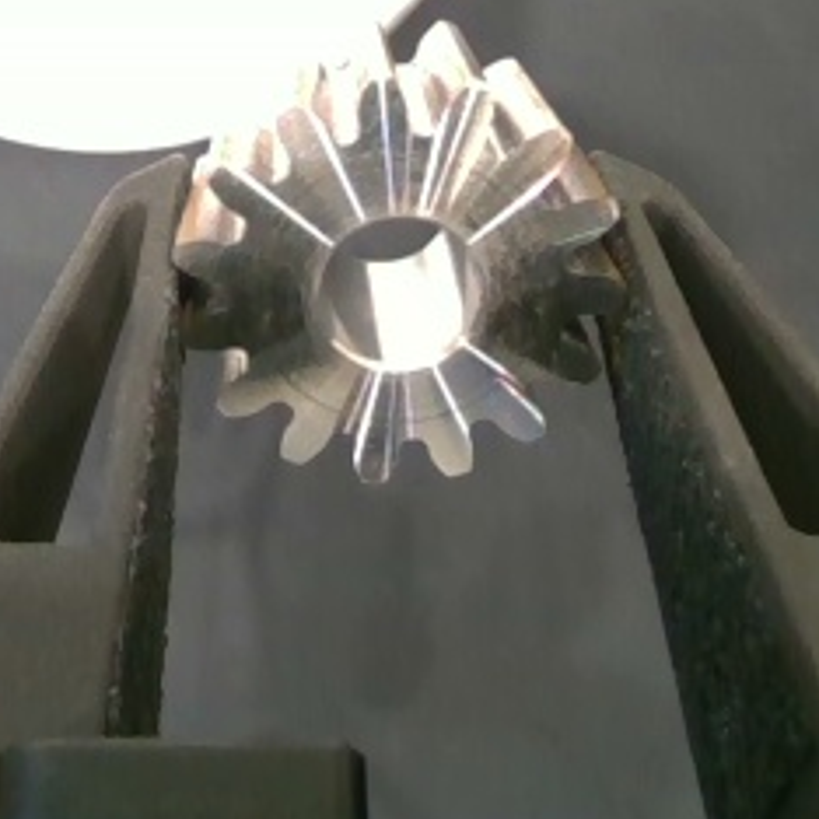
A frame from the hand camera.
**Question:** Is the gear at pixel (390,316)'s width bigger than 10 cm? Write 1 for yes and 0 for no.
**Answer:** 0

